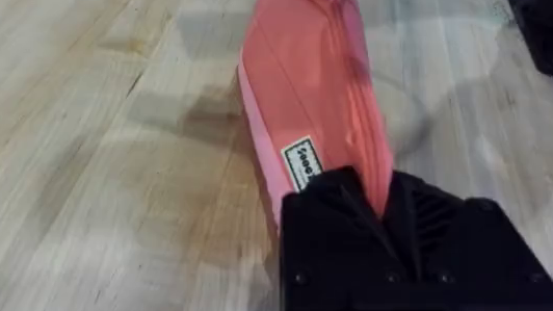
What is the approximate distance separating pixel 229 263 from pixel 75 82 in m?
0.191

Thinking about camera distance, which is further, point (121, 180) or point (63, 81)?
point (63, 81)

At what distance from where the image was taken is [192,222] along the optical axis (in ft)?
0.803

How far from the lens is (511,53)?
41.8 cm

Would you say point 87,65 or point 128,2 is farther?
point 128,2

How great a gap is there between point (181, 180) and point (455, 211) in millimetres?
183

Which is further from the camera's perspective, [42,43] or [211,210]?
[42,43]

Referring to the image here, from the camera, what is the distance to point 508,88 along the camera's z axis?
0.378 meters

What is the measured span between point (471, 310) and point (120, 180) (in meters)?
0.224

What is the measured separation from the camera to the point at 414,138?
31.8 centimetres

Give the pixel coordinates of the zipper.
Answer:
(352, 76)

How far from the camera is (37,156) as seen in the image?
0.255 meters

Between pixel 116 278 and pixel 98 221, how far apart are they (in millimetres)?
40

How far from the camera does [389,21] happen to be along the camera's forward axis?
418 millimetres

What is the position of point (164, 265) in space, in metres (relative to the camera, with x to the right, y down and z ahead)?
(-0.067, 0.065, 0.226)

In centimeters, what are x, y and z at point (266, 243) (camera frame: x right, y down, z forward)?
(-0.6, 5.7, 24.4)

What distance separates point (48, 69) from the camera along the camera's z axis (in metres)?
0.302

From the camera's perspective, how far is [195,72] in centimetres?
32.5
